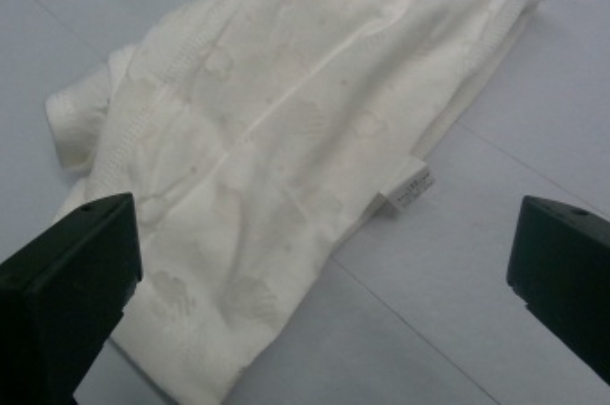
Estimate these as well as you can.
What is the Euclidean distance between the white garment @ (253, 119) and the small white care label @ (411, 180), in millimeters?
approx 68 mm
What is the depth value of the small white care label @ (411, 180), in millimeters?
155 mm or so.
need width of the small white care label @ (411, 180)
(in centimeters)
I'd say 2.0 cm.
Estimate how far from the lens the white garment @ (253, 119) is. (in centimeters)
Its depth is about 16.2 cm.
